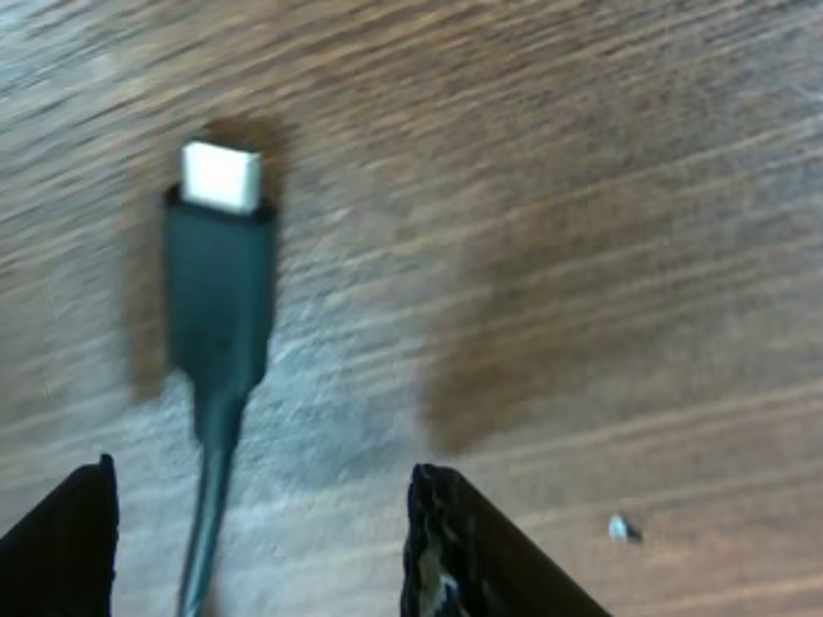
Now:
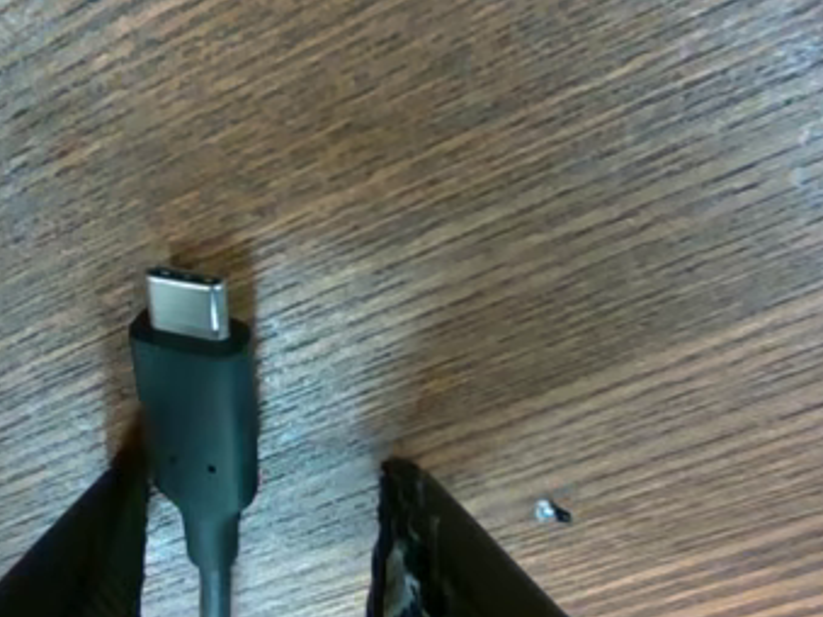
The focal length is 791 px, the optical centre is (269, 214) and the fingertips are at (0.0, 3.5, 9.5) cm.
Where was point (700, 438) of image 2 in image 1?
[774, 478]
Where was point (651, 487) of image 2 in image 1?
[722, 519]
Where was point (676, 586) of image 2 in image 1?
[731, 614]
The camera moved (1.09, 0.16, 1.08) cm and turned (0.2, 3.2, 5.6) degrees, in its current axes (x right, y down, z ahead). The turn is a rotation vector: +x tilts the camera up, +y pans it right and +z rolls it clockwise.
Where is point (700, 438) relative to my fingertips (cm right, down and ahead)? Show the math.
Same point in image 1: (774, 478)
Lens distortion: small
Without the rotation = (774, 478) rotated by (-0.2, -3.2, -5.6) degrees = (737, 425)
Parallax in x = 737 - 700 = 37 px
Pixels from centre = 737 - 269 = 468 px
Depth = (focal length × move right - pixels from centre × move ahead) / parallax = (791 × 1.09 - 468 × 1.08) / 37 = (862.19 - 505.44) / 37 = 356.75 / 37 = 9.6 cm
Right of the camera = (x - centre x) × depth / focal length = (700 - 269) × 9.6 / 791 = 5.2 cm
Down from the camera = (y - centre y) × depth / focal length = (438 - 214) × 9.6 / 791 = 2.7 cm
Offset = (right, down, depth) - fingertips = (5.2, 2.7, 9.6) - (0.0, 3.5, 9.5) = (5.2, -0.8, 0.1) cm
Is that point where the fingertips would close? no
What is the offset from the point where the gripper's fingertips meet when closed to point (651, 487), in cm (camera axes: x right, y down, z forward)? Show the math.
Same point in image 1: (722, 519)
Lens distortion: small
Without the rotation = (722, 519) rotated by (-0.2, -3.2, -5.6) degrees = (692, 471)
Parallax in x = 692 - 651 = 41 px
Pixels from centre = 692 - 269 = 423 px
Depth = (focal length × move right - pixels from centre × move ahead) / parallax = (791 × 1.09 - 423 × 1.08) / 41 = (862.19 - 456.84) / 41 = 405.35 / 41 = 9.9 cm
Right of the camera = (x - centre x) × depth / focal length = (651 - 269) × 9.9 / 791 = 4.8 cm
Down from the camera = (y - centre y) × depth / focal length = (487 - 214) × 9.9 / 791 = 3.4 cm
Offset = (right, down, depth) - fingertips = (4.8, 3.4, 9.9) - (0.0, 3.5, 9.5) = (4.8, -0.1, 0.4) cm
Is that point where the fingertips would close? maybe
